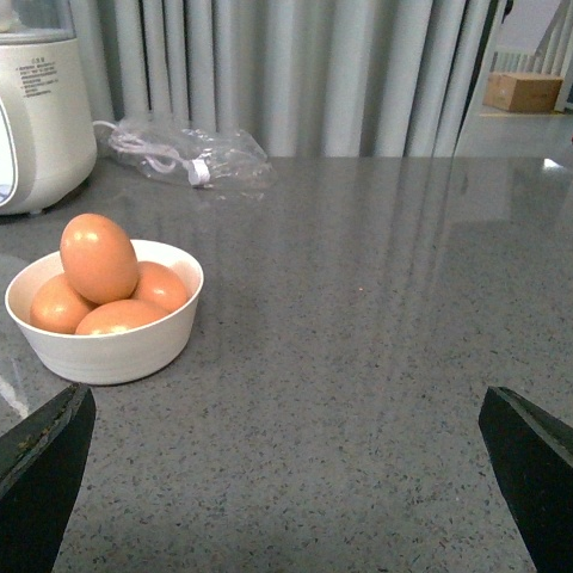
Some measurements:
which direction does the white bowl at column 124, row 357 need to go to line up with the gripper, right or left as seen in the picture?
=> Right.
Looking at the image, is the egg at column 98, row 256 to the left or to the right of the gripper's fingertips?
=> Left.
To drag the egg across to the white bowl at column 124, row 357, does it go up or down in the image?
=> Down.
